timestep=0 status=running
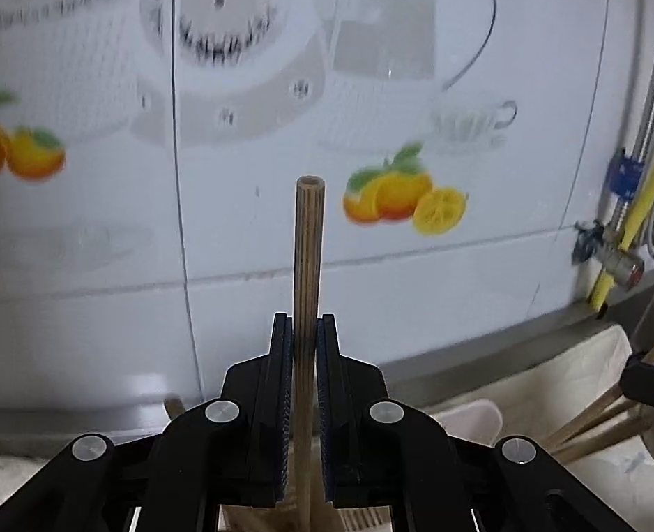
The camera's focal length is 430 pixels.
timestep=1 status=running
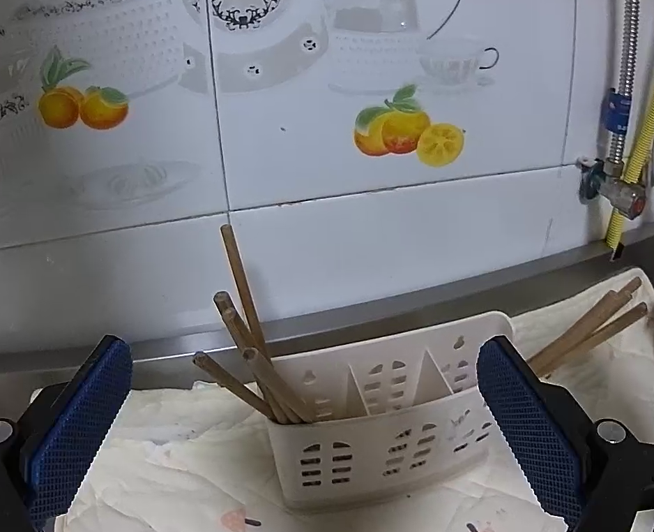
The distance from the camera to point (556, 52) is 32.1 cm.
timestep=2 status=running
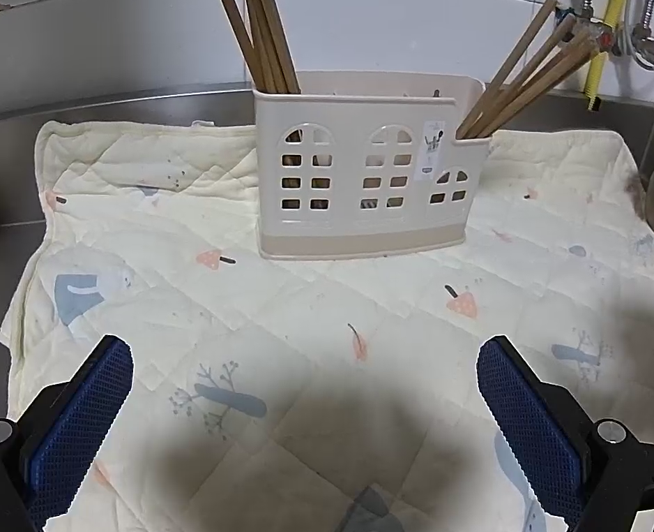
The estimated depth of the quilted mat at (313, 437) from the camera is 24.0 cm.
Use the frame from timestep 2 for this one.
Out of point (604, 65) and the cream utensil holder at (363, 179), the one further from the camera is point (604, 65).
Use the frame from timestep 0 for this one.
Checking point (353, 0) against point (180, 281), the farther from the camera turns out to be point (180, 281).
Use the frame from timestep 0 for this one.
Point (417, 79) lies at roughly 23.6 cm from the camera.
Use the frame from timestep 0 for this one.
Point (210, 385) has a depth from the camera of 31.3 cm.
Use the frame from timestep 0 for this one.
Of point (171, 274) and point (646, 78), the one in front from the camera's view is point (171, 274).
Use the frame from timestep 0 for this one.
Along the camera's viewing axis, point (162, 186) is 21.8 cm out.
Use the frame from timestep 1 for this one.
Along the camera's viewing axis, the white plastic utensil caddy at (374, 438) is 27.1 cm out.
